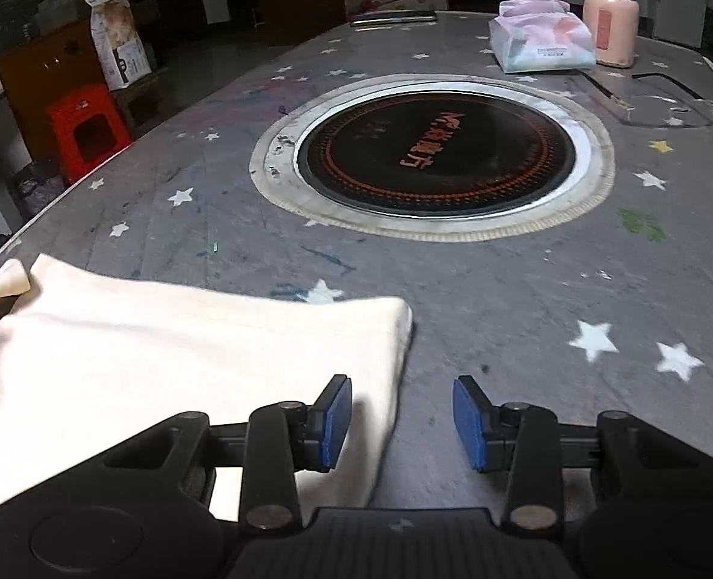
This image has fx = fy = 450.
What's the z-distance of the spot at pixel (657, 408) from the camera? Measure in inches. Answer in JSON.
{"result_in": 6.4}
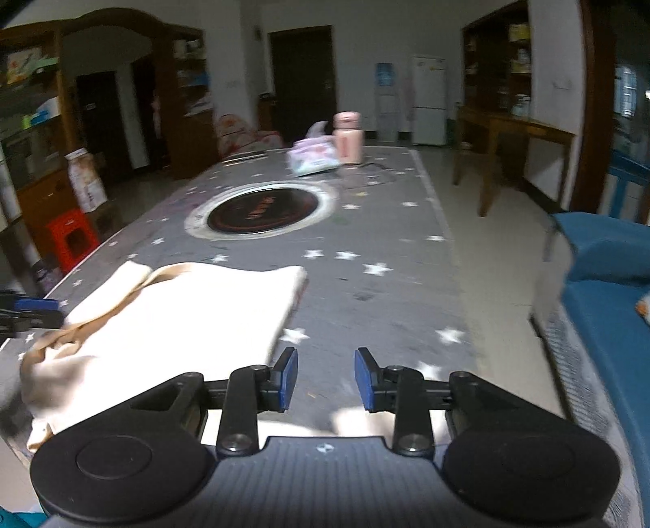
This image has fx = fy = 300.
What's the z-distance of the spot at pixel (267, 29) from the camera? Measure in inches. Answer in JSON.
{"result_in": 138.2}
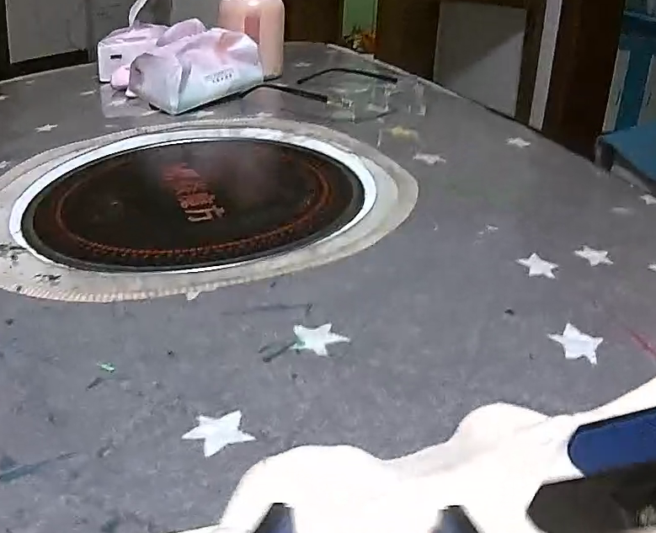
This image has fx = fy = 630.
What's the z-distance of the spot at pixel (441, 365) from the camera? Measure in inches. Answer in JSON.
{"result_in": 10.1}
